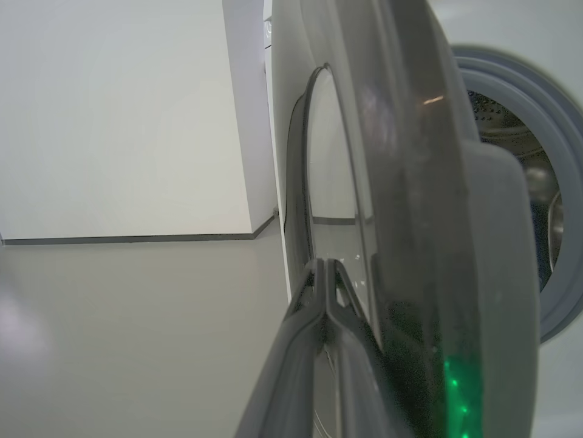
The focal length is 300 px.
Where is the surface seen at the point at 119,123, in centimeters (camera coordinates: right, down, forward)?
(-84.5, -47.3, 152.1)

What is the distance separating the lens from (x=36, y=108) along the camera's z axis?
62.22 inches

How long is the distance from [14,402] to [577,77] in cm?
109.6

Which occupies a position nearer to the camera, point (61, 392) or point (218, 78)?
point (61, 392)

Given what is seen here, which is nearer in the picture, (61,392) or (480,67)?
(480,67)

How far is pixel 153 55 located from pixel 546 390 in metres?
1.69

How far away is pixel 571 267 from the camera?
0.640 ft

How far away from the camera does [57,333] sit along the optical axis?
0.94 m

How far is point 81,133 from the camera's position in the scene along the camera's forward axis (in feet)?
5.18

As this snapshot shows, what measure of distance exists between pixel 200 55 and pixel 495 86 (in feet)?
4.75

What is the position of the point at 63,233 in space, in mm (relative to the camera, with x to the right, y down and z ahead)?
(-1303, 82, 1776)

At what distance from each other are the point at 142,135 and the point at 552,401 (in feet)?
5.61

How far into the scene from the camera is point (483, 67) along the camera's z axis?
0.657 feet

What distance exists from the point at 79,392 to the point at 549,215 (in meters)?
0.93

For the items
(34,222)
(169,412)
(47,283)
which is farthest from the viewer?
(34,222)

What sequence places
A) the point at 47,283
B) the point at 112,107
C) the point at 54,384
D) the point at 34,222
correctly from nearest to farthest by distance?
1. the point at 54,384
2. the point at 47,283
3. the point at 112,107
4. the point at 34,222

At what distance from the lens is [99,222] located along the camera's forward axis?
5.625 feet

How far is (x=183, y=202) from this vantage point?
1614mm

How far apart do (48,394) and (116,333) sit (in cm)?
22.0

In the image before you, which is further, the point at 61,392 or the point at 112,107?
the point at 112,107

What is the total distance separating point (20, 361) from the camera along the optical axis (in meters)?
0.83

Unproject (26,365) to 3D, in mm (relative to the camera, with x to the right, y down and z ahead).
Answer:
(-703, 387, 810)

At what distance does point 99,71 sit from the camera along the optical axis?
1.45 metres
